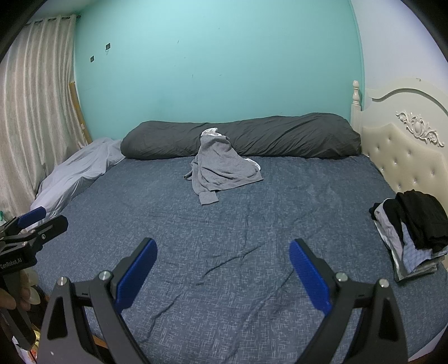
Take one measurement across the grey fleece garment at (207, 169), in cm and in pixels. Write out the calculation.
True size ≈ 32.7 cm
Edges: (187, 179), (238, 155)
Apparent size = √((238 − 187)² + (179 − 155)²) = 56 px
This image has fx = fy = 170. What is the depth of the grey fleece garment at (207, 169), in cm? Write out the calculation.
Depth = focal length × true size ÷ apparent size = 170 × 32.7 ÷ 56 = 99.3 cm
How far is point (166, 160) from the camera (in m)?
1.161
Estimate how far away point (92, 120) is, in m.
1.410
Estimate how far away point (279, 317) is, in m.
0.328
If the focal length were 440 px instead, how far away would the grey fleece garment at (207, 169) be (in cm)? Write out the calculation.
Depth = focal length × true size ÷ apparent size = 440 × 32.7 ÷ 56 = 256.9 cm
